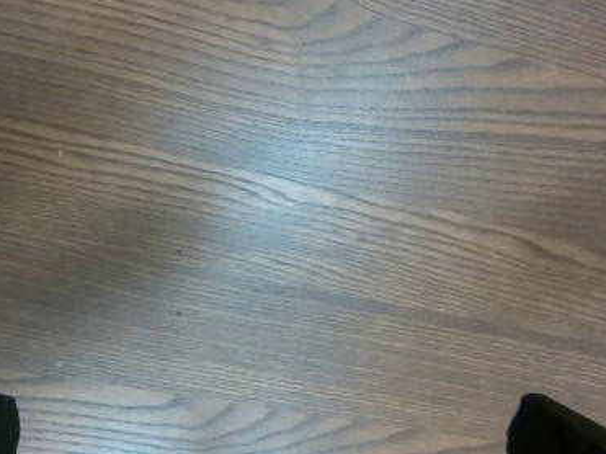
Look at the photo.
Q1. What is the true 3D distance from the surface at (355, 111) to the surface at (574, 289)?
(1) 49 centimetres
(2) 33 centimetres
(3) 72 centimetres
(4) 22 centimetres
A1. (4) 22 centimetres

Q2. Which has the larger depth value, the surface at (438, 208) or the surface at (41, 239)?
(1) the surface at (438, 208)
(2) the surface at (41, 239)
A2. (1) the surface at (438, 208)

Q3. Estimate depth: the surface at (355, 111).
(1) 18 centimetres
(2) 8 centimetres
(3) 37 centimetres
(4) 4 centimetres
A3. (3) 37 centimetres

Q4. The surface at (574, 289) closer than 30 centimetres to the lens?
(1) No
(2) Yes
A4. (1) No

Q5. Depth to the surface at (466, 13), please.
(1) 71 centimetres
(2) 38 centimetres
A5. (2) 38 centimetres

